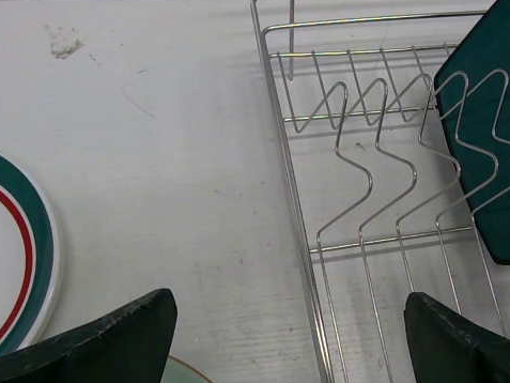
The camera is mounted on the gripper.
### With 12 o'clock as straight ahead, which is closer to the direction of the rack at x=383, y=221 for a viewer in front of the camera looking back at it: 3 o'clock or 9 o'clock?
9 o'clock.

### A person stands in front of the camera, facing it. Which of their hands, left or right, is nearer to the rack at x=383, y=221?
Left.

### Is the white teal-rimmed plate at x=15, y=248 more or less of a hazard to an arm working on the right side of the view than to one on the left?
Less.

